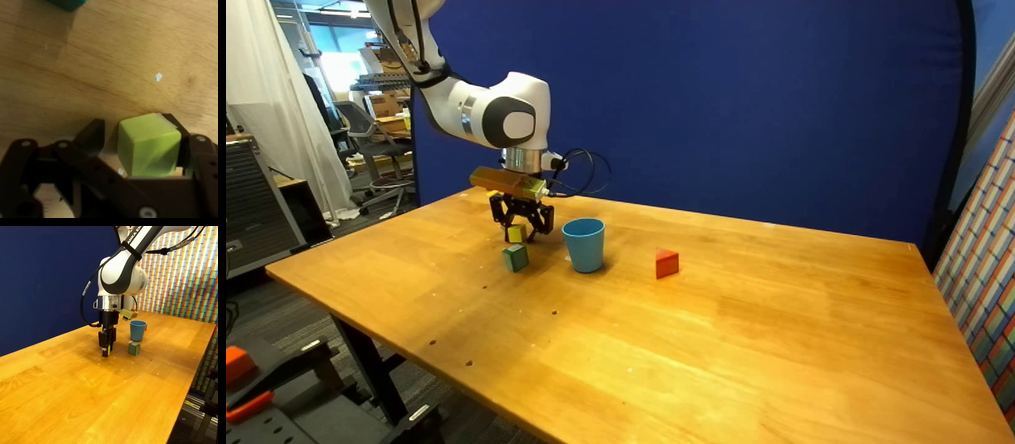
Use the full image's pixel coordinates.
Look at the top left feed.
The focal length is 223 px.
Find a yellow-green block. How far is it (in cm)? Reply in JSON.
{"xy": [150, 147], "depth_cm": 14.1}
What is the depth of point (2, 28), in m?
0.133
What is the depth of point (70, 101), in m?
0.155
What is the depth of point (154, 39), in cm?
15.7
